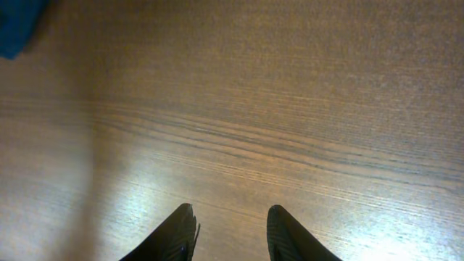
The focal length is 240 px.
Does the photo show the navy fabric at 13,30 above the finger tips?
yes
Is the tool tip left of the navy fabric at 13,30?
no
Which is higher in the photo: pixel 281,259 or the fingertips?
the fingertips
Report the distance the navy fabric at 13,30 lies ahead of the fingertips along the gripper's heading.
about 11.1 in
